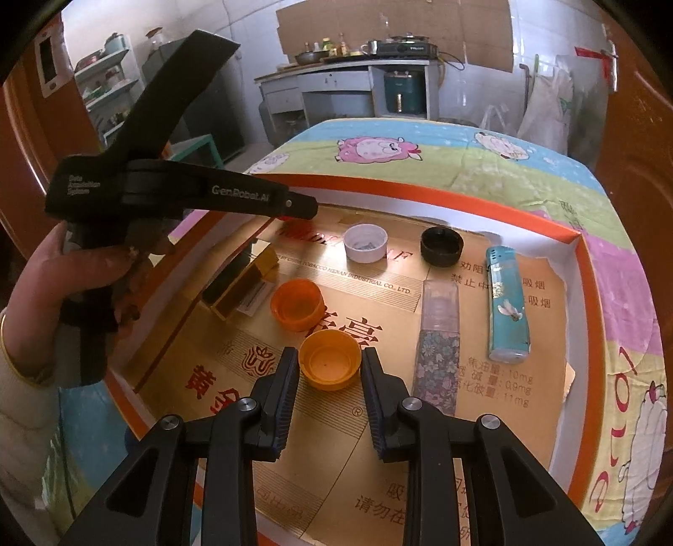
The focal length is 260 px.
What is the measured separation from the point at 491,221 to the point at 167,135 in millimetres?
204

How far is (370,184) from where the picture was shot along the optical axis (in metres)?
0.191

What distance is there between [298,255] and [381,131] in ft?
0.993

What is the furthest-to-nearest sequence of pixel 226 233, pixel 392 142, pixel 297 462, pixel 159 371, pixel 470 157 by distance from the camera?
pixel 392 142 > pixel 470 157 > pixel 226 233 > pixel 159 371 > pixel 297 462

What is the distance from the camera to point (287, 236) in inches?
8.25

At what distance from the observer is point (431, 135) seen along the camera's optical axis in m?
0.328

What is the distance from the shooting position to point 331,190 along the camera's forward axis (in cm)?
21.3

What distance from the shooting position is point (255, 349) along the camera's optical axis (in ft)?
0.485

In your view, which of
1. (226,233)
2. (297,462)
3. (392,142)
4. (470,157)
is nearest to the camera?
(297,462)

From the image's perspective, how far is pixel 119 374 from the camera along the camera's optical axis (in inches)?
5.69

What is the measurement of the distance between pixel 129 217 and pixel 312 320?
0.107 m

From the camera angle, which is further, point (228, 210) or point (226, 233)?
point (226, 233)

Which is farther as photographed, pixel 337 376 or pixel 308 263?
pixel 308 263

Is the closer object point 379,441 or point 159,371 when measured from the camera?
point 379,441

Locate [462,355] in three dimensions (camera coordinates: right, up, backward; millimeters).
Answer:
(68, -36, -121)

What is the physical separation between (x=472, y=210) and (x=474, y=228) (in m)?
0.015

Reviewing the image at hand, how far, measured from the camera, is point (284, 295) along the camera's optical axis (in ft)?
0.502

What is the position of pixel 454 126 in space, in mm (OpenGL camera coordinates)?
(214, 282, -352)

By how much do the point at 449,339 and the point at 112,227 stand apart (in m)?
0.155

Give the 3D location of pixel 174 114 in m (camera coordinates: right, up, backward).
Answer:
(-0.070, 0.078, -0.081)

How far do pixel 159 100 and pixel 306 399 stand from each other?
16.1 cm

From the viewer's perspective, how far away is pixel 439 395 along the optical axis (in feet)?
0.310

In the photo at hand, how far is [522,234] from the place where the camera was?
0.485 feet
